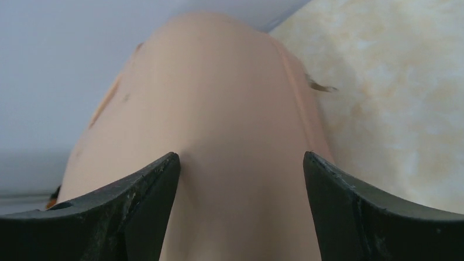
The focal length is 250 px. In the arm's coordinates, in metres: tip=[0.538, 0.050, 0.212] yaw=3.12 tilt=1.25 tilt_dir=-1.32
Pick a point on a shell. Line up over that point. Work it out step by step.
Shell: pixel (222, 127)
Going straight down, the gripper lands at: (256, 159)
Error right in the picture ≈ -0.014 m
Error up in the picture ≈ 0.020 m
Picture right, in the arm's axes = (cos(yaw), sin(yaw)) = (cos(3.12), sin(3.12)) = (-1.000, 0.022)
Picture up, in the arm's axes = (-sin(yaw), cos(yaw)) = (-0.022, -1.000)
Move = error right × picture right + error up × picture up = -0.014 × (-1.000, 0.022) + 0.020 × (-0.022, -1.000) = (0.014, -0.020) m
Target = tip + move = (0.538, 0.050) + (0.014, -0.020) = (0.552, 0.030) m
Length of the move = √(0.014² + (-0.020)²) = 0.024 m
Lined up before the move (within 0.02 m)? 0.024 ≥ 0.02, so no
